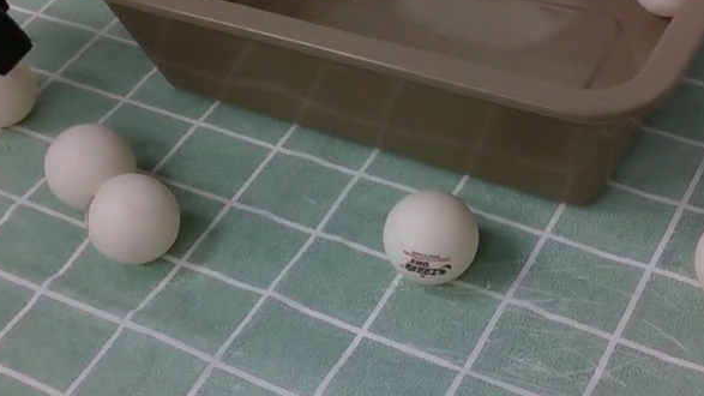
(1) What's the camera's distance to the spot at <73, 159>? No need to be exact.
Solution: 20 inches.
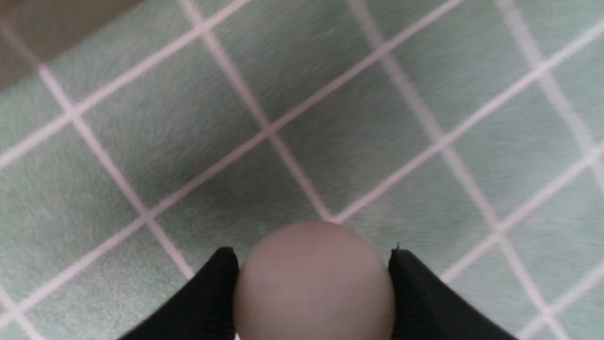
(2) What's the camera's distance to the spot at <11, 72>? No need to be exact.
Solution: 5 inches.
